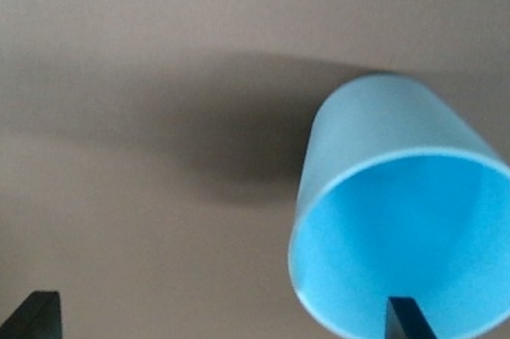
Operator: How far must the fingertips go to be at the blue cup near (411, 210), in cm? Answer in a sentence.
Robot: The blue cup near (411, 210) sits 10.2 cm from the gripper's fingertips.
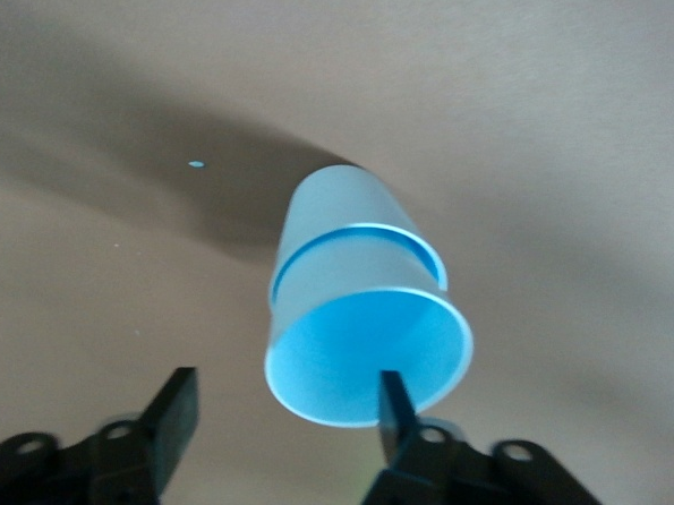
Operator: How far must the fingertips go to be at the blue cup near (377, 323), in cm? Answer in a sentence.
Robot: The blue cup near (377, 323) sits 5.9 cm from the gripper's fingertips.
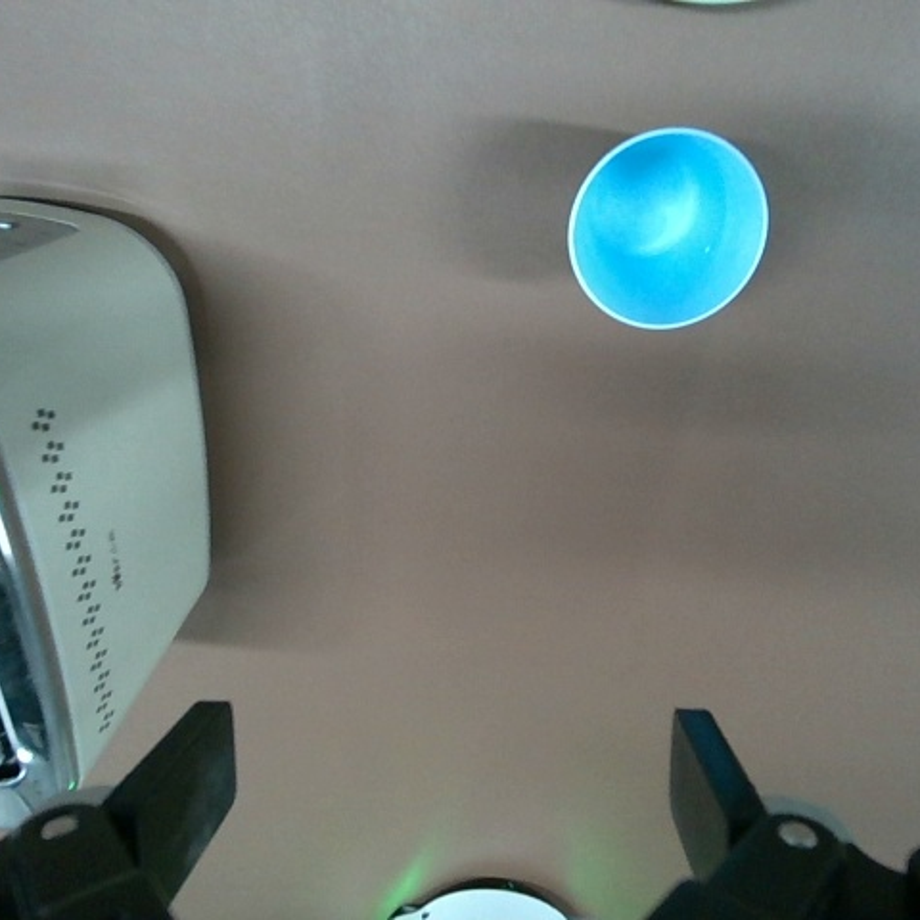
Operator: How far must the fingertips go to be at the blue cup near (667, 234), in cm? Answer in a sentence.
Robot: The blue cup near (667, 234) sits 28.2 cm from the gripper's fingertips.
